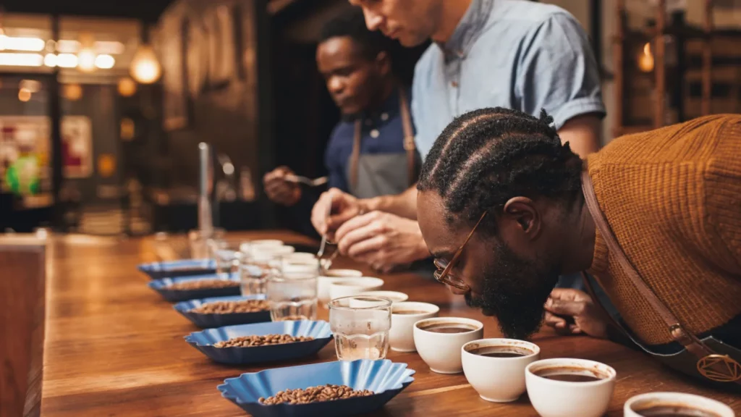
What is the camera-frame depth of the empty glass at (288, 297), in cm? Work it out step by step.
Opposite edges: (266, 298), (317, 298)
Real size across the line of sight: about 11.3 cm
Size in pixels = 317 - 266 = 51 px
Focal length: about 730 px
Distance = focal length * real size / size in pixels = 730 * 11.3 / 51 = 161.7 cm
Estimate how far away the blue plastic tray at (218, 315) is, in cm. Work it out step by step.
Opposite edges: (174, 309), (266, 299)
Real size across the line of sight: about 20.9 cm
Size in pixels = sqrt((266 - 174)^2 + (309 - 299)^2) = 93 px
Distance = focal length * real size / size in pixels = 730 * 20.9 / 93 = 164.1 cm
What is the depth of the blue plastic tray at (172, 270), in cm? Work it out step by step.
Opposite edges: (138, 269), (215, 262)
Real size across the line of sight: about 26.3 cm
Size in pixels = sqrt((215 - 138)^2 + (269 - 262)^2) = 77 px
Distance = focal length * real size / size in pixels = 730 * 26.3 / 77 = 249.3 cm
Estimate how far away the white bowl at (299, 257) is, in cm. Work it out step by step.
Opposite edges: (282, 259), (316, 259)
Real size across the line of sight: about 10.2 cm
Size in pixels = 316 - 282 = 34 px
Distance = focal length * real size / size in pixels = 730 * 10.2 / 34 = 219.0 cm
